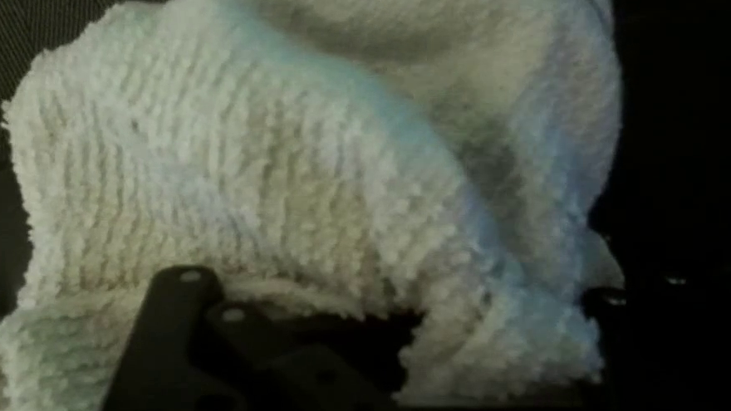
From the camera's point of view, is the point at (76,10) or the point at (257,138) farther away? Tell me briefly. Farther: the point at (76,10)
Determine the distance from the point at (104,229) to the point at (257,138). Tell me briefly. About 4.1 centimeters, straight-line.
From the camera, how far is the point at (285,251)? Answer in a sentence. Its depth is about 11.9 centimeters.
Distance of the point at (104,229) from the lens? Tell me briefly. 12.6 centimeters, roughly.
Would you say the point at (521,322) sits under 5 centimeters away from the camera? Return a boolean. false
